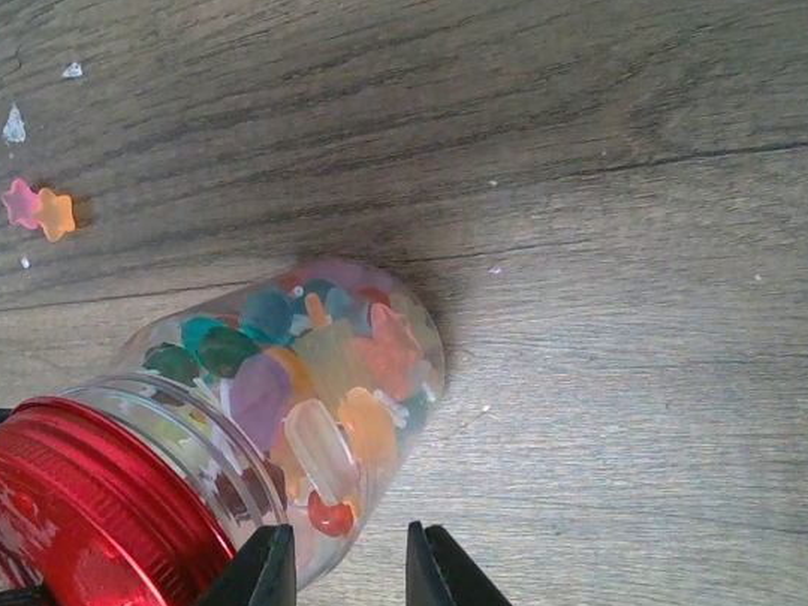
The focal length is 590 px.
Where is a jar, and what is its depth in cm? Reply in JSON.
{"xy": [274, 403], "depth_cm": 12.1}
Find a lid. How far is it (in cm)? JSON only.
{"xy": [75, 507], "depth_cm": 8.8}
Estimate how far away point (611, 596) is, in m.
0.210
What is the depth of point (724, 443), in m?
0.181
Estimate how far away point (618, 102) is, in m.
0.166
